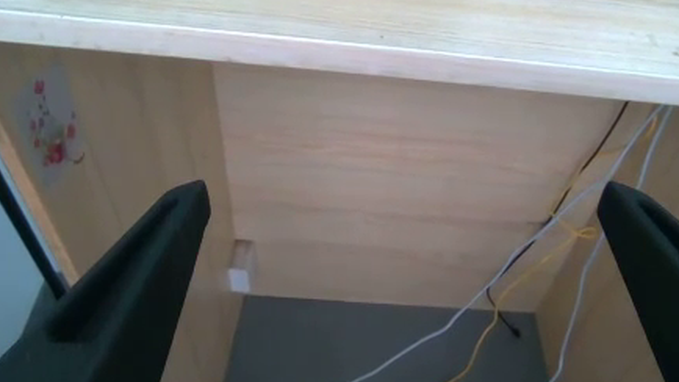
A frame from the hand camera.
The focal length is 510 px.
The distance between the lens and pixel (127, 13) is 0.28m.
The camera is separated from pixel (418, 71) by 0.28m.
In terms of distance to the camera, between pixel (498, 268) and pixel (119, 127) the larger belongs to pixel (498, 268).
From the camera's viewpoint, the closer of pixel (501, 246) and pixel (135, 61) is pixel (135, 61).
From where the picture was taken, pixel (435, 16) is about 0.31m away.
